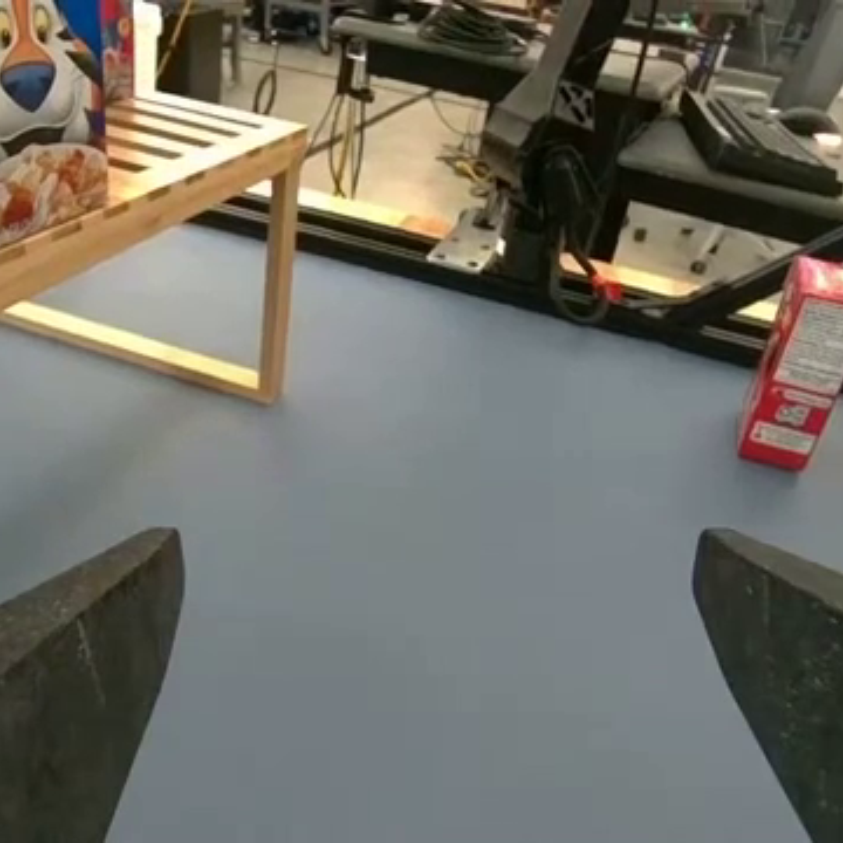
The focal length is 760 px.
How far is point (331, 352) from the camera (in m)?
0.554
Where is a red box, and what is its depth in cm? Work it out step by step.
Location: (827, 305)
Edge pixels: (775, 464), (840, 266)
Apparent span = sqrt((840 - 775)^2 + (464 - 266)^2) = 208 px
Real span: about 13.1 cm
Distance = focal length * real span / apparent span = 760 * 13.1 / 208 = 47.9 cm
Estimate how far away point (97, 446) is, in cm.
42.4
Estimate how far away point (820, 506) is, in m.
0.478
